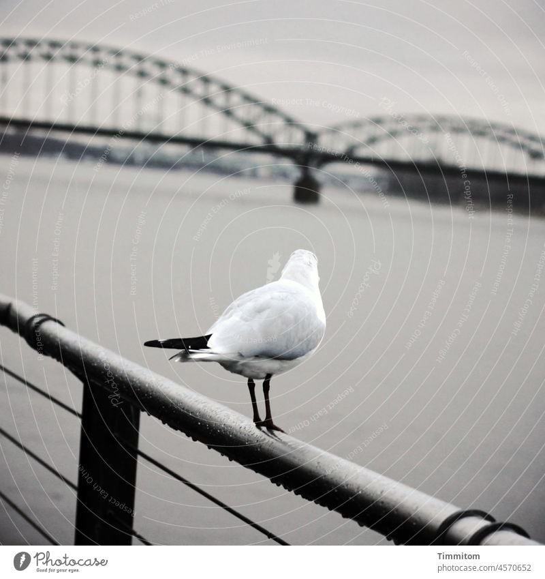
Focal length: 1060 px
(1) What distance is the railing post at column 105, row 469 from the camera at, in metres? Round it. Use a full sentence.
Solution: In this image, the depth of the railing post at column 105, row 469 is roughly 1.7 m.
(2) Estimate the true distance between the railing post at column 105, row 469 and the seagull at column 263, row 330. (Unit: metres) Round it. Use a full sentence.
Solution: The segment joining the railing post at column 105, row 469 and the seagull at column 263, row 330 has a length of 0.3 m.
(3) The spot at pixel column 509, row 232 closer than the seagull at column 263, row 330? Answer yes or no.
Solution: no
(4) Estimate how far from the lens the spot at pixel column 282, row 153 is. (Unit: metres) Round it. Use a full sentence.
Solution: Along the camera's viewing axis, the spot at pixel column 282, row 153 is 2.1 m out.
(5) please estimate depth for the spot at pixel column 186, row 146
(Unit: metres) Round it. Use a full sentence.
Solution: The spot at pixel column 186, row 146 sits 2.2 m from the camera.
